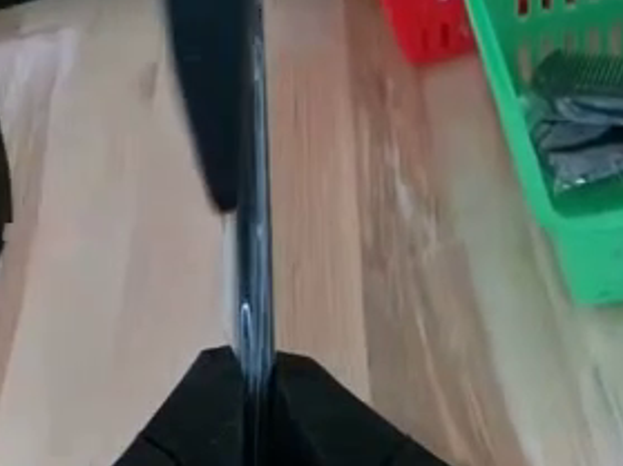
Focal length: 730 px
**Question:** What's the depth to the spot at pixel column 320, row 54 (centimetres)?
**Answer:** 31.8 cm

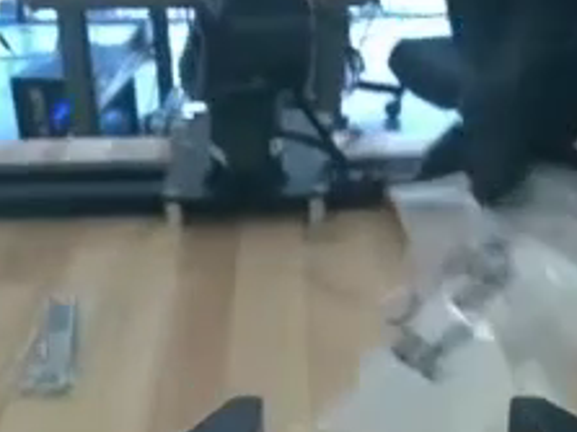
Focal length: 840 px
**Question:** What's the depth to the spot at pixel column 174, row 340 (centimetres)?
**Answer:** 48.2 cm

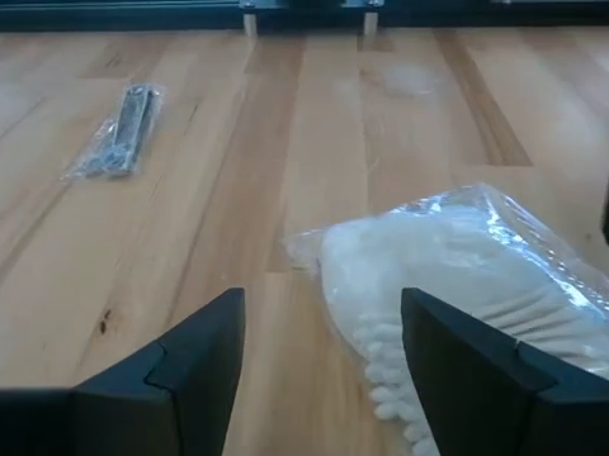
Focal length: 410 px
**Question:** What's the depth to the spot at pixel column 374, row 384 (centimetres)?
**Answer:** 13.3 cm

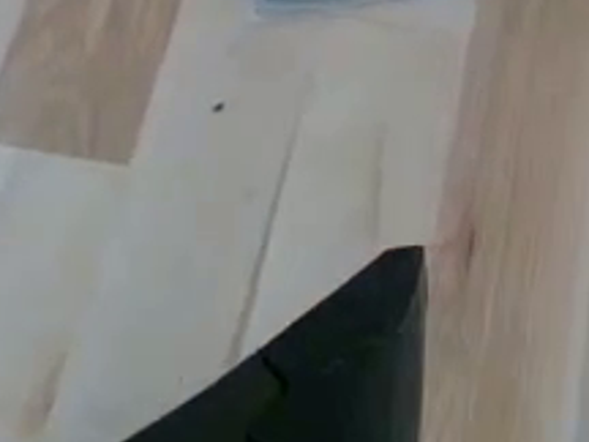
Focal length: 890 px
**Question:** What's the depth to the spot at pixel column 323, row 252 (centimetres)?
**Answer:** 24.3 cm

